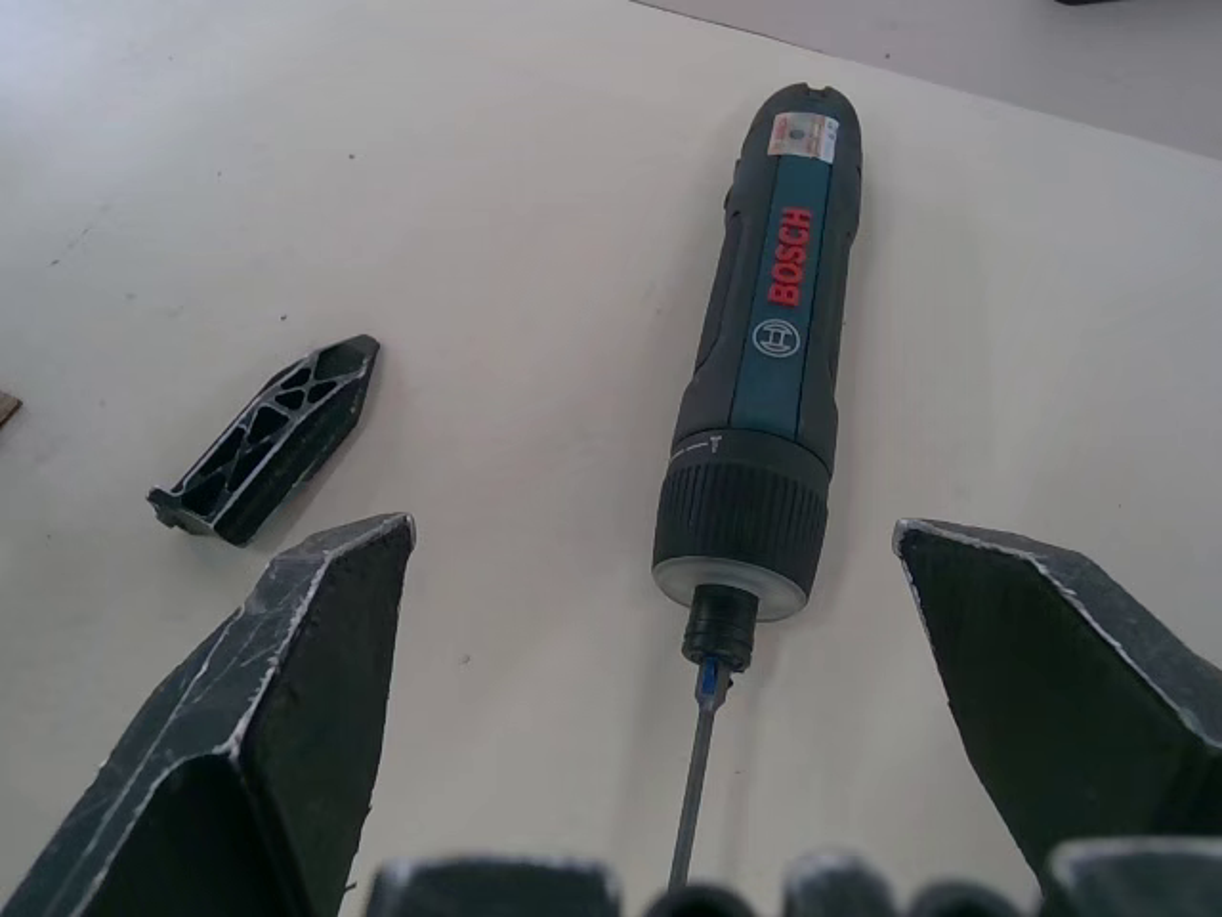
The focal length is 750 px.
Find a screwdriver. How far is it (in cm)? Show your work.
Location: (753, 447)
Edge pixels: (665, 475), (825, 498)
Span in the image = sqrt((825 - 665)^2 + (498 - 475)^2) = 162 px
True span: about 3.5 cm
Depth = focal length * true span / span in the image = 750 * 3.5 / 162 = 16.2 cm
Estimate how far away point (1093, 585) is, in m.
0.071
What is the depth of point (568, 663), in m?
0.168
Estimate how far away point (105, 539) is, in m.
0.197
